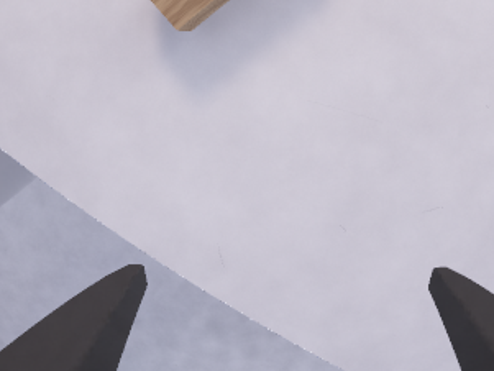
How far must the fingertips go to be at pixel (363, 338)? 9.8 in
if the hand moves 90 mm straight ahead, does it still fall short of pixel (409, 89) Yes
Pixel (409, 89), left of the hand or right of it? Right
